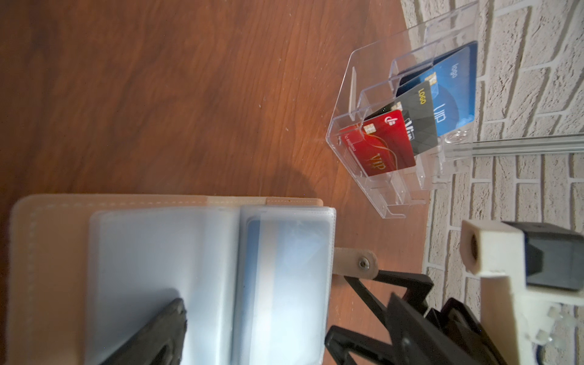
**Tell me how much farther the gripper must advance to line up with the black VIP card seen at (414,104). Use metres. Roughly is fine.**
Roughly 0.13m.

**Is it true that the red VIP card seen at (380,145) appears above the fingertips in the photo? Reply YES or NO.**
YES.

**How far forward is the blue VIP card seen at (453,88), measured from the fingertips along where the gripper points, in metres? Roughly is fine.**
0.13m ahead.

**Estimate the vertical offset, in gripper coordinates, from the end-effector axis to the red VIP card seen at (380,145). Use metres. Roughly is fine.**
It's 0.03m up.

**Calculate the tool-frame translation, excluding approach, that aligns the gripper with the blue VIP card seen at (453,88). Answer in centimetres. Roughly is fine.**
It's 14cm right and 8cm up.

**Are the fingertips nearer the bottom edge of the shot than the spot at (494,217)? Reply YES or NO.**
YES.

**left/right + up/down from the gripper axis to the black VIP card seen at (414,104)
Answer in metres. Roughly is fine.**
Go 0.11m right and 0.07m up.

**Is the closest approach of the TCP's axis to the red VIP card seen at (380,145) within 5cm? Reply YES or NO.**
NO

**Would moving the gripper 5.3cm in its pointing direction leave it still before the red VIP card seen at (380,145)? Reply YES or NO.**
YES

